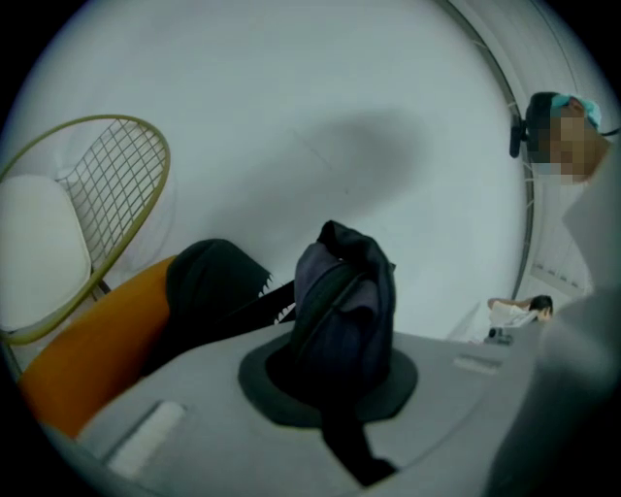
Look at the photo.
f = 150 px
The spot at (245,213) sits 0.329 metres from the camera.
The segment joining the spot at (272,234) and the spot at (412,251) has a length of 0.473 metres.
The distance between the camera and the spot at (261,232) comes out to 0.352 metres.
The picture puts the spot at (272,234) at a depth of 0.360 metres.
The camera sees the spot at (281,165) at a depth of 0.311 metres.
